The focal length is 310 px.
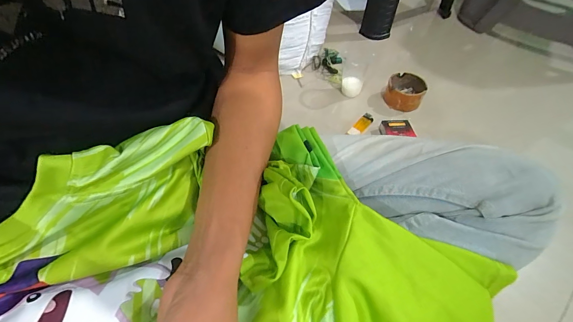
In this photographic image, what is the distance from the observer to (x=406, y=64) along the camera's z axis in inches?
43.45

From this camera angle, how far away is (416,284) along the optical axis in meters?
0.266

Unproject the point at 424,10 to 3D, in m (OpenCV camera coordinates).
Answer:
(0.471, -0.516, 1.052)

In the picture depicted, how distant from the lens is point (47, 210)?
254 mm

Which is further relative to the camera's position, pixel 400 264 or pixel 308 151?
pixel 308 151

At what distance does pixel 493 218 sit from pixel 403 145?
0.111m

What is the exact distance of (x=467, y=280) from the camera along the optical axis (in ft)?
0.922

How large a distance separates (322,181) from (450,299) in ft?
0.503

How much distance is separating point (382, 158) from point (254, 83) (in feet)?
0.543

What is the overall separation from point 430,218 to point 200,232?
8.72 inches

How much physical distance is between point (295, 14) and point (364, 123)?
36.7 centimetres

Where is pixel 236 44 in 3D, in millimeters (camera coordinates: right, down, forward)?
(-51, -117, 310)

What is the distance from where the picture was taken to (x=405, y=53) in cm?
113.3

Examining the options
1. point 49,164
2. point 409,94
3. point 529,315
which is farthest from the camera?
point 409,94

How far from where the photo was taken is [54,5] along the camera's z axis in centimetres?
18.2

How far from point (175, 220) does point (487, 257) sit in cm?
30.4

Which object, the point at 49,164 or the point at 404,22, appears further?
the point at 404,22

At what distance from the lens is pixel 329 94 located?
71.1cm

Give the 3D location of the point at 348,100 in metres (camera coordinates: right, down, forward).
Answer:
(0.140, -0.136, 0.693)

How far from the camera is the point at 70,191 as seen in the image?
24.7cm

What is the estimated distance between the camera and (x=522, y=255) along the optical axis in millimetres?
306

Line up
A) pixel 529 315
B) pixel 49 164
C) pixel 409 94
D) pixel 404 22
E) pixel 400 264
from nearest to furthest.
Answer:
pixel 49 164 → pixel 400 264 → pixel 529 315 → pixel 409 94 → pixel 404 22

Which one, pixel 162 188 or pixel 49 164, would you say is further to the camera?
pixel 162 188
